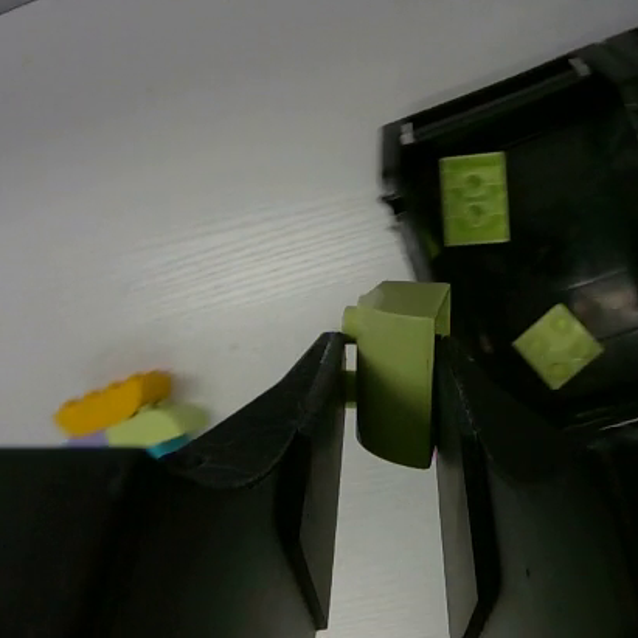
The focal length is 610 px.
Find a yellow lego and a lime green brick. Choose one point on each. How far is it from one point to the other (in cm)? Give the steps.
Yellow lego: at (109, 405), depth ≈ 35.1 cm
Lime green brick: at (475, 180), depth ≈ 32.2 cm
Gap across the image ≈ 24.2 cm
Depth gap = 35.1 − 32.2 = 2.9 cm
Total distance = √(gap across the image² + depth gap²) = √(24.2² + 2.9²) = 24.4 cm
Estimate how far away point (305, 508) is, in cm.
8.3
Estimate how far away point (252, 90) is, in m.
0.381
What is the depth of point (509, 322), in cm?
33.3
